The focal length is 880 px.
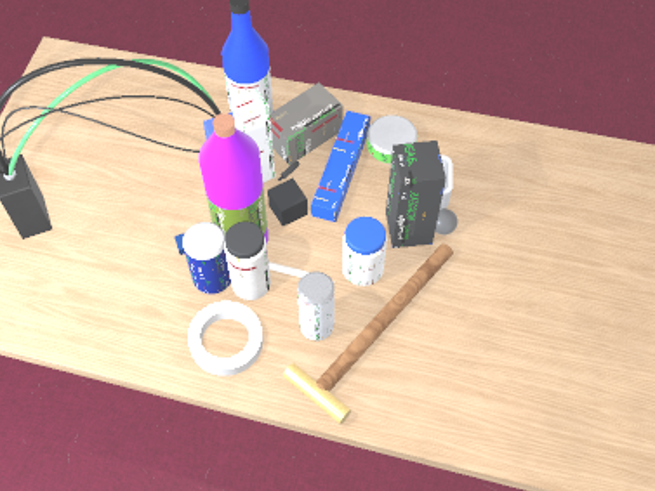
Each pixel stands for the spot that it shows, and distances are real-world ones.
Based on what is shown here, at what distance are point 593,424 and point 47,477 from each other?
49.77 inches

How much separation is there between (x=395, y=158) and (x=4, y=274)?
2.182 feet

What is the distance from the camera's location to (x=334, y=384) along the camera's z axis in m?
1.306

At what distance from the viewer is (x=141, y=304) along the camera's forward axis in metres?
1.388

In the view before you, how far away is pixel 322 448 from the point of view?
2.033 metres

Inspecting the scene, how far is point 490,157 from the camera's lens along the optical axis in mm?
1530

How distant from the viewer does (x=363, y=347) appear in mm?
1331

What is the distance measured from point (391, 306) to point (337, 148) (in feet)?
0.989

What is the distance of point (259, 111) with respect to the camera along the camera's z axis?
1338 millimetres

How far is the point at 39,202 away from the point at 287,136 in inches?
16.60

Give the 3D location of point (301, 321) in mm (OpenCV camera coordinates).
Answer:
(-40, 115, 1325)

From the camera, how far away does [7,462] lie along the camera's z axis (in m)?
2.008

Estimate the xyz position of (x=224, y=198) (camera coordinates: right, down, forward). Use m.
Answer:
(-0.149, -0.068, 1.268)

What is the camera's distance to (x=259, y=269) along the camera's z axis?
131.3cm

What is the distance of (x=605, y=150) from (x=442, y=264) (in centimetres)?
37.6

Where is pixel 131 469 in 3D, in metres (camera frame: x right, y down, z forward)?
(-0.450, 0.514, 2.004)

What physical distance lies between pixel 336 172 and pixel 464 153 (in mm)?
234

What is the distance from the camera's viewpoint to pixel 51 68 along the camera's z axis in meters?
1.190
